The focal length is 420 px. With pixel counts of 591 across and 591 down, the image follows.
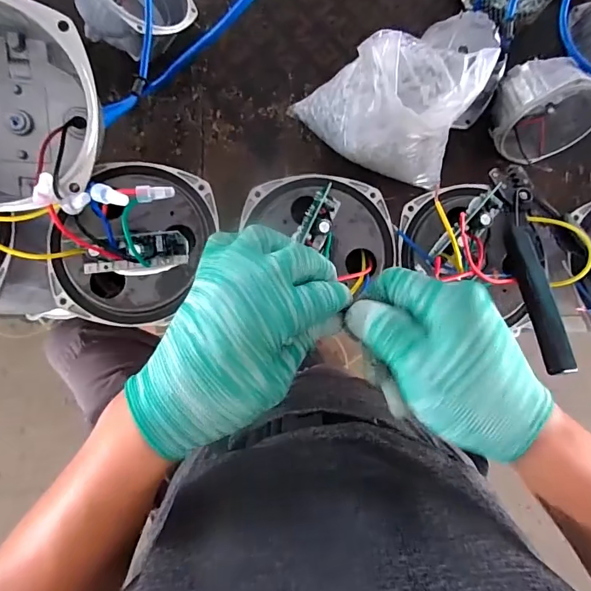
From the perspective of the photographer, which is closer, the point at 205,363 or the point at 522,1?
the point at 205,363

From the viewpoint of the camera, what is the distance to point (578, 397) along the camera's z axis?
1.917 metres

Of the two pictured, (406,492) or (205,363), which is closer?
(205,363)

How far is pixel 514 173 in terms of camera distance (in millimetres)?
374

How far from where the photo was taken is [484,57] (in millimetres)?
428

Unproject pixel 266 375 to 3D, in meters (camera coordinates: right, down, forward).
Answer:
(-0.017, 0.047, 0.253)

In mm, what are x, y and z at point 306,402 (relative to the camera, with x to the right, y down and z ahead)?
(11, 105, 418)

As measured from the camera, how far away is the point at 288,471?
0.313m

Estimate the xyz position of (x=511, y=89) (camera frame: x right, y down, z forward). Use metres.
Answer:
(0.279, -0.266, 0.527)

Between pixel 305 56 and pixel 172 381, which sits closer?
pixel 172 381

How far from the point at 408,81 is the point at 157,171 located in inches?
13.99

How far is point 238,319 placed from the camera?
23.7 centimetres

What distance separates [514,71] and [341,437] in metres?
0.506

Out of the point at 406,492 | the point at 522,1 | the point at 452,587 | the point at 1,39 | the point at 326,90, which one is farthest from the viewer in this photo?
the point at 522,1

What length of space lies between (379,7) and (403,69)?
0.174m

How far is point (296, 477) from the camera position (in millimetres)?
305

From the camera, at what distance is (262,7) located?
594mm

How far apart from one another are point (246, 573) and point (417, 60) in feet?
1.795

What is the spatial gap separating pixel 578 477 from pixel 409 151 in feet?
1.359

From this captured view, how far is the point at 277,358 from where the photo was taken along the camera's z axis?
261mm

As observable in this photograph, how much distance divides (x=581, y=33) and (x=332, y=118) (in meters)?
0.419

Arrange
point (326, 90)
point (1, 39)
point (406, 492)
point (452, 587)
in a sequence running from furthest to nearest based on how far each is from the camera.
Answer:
point (326, 90) → point (1, 39) → point (406, 492) → point (452, 587)

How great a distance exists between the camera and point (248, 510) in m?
0.275
